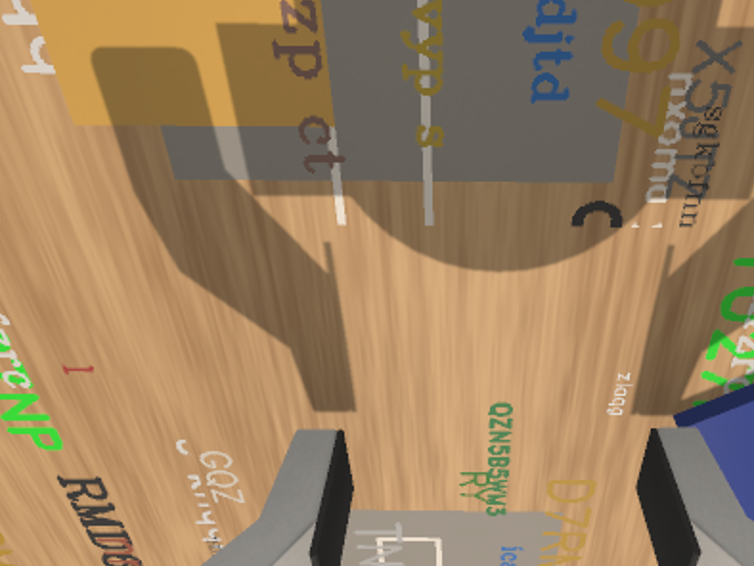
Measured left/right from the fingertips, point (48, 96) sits 0.080 m to the left.
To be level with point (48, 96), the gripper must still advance 0.017 m.
